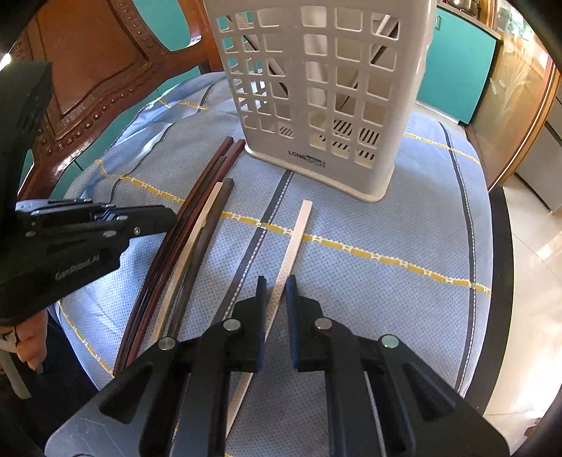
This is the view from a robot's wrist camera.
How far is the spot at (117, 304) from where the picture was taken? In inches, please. 4.9 inches
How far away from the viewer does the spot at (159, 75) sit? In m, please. 0.190 metres
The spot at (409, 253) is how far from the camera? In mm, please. 128 millimetres
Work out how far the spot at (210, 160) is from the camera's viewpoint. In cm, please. 18.9 centimetres
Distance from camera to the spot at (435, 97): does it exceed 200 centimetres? no
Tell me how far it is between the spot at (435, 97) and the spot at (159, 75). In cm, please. 150.0 centimetres
